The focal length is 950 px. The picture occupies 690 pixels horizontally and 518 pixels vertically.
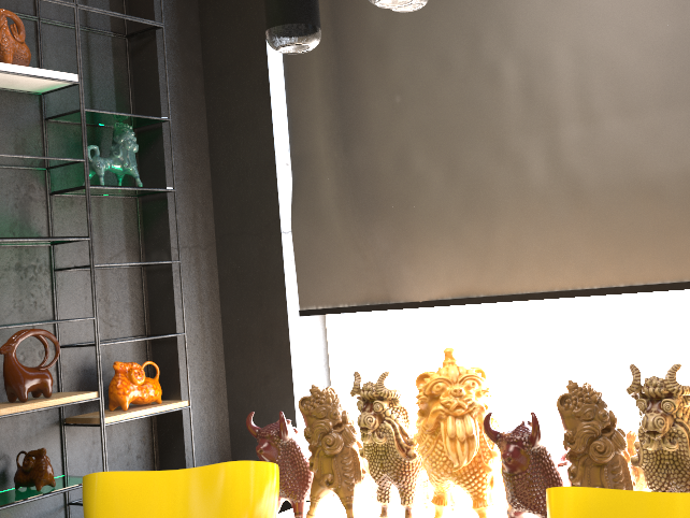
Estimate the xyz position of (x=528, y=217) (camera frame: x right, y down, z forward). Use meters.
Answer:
(0.74, -0.17, 3.77)

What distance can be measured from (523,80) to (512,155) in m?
0.31

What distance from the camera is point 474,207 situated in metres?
3.92

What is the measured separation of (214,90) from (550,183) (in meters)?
1.92

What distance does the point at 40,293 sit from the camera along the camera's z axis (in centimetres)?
424

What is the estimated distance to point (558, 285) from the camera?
3.72m

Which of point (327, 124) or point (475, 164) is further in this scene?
point (327, 124)

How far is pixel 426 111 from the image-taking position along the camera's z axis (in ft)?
13.3

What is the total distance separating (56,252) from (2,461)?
2.97ft

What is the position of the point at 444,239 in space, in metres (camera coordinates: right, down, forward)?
(0.42, -0.08, 4.00)

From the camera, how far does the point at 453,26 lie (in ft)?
13.0

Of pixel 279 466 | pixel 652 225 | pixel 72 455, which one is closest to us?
pixel 652 225

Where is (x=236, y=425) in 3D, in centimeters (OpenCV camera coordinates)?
(-53, 81, 478)

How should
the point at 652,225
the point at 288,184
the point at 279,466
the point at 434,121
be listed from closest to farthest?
1. the point at 652,225
2. the point at 279,466
3. the point at 434,121
4. the point at 288,184

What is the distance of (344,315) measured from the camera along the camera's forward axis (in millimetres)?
5623

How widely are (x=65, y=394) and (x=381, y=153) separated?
1.68 meters

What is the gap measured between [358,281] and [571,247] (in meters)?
1.05

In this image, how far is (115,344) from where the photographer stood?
179 inches

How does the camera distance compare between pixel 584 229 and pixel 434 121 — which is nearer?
pixel 584 229

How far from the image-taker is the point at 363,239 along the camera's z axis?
4.30 meters

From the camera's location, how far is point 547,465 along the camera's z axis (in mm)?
3101

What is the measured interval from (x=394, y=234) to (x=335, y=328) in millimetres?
810

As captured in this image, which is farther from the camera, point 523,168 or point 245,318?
point 245,318
